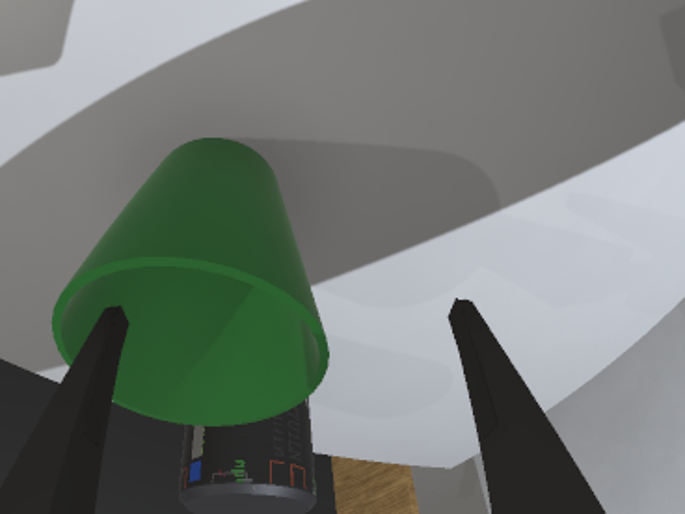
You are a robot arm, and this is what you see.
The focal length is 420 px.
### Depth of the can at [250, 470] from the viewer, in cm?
17.5 cm

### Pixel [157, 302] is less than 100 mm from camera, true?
No

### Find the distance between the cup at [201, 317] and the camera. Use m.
0.176 m

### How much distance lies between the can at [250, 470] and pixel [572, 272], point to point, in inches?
9.6 in

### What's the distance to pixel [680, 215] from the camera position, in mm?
251 mm

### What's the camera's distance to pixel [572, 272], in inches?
10.6 in

